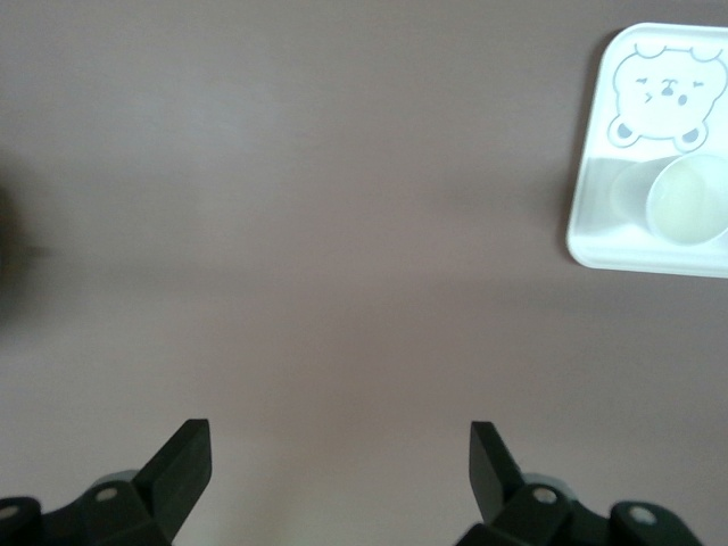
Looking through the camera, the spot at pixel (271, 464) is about 53.1 cm away.
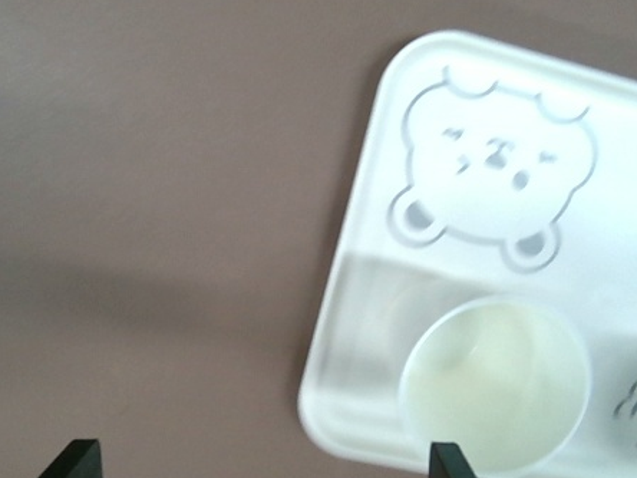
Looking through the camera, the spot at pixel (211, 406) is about 29.6 cm away.
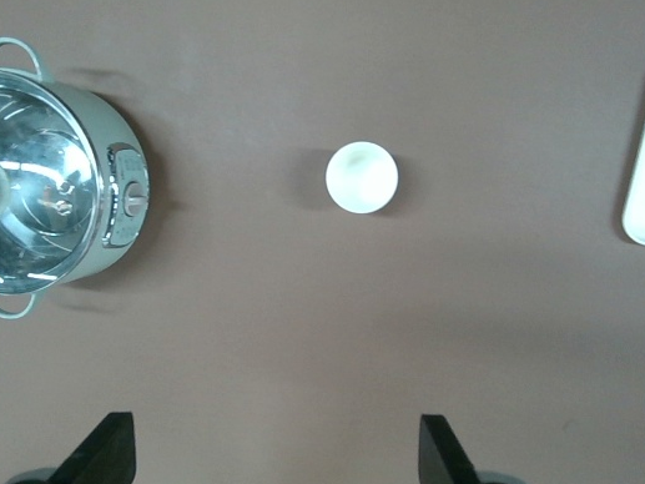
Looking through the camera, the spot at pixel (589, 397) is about 62.8 cm away.
